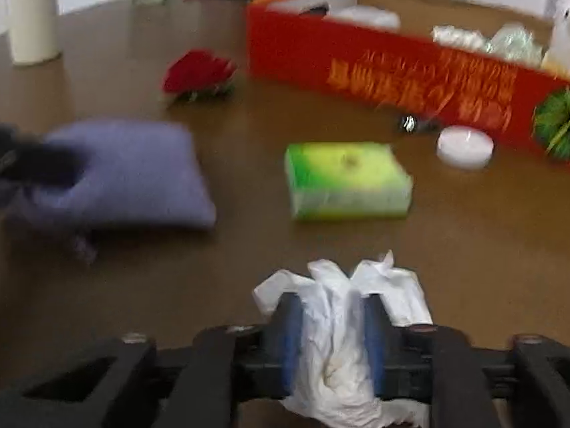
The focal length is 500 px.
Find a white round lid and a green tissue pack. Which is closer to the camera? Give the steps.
White round lid: pixel (466, 147), depth: about 33.7 cm
Green tissue pack: pixel (347, 180), depth: about 27.0 cm
Depths: 27.0 < 33.7
Answer: green tissue pack
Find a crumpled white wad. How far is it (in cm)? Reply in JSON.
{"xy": [331, 363], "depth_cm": 12.3}
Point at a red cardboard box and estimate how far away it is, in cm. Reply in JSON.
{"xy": [431, 80], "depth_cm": 36.2}
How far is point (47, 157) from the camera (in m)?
0.162
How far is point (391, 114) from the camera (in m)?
0.395
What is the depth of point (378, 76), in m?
0.382
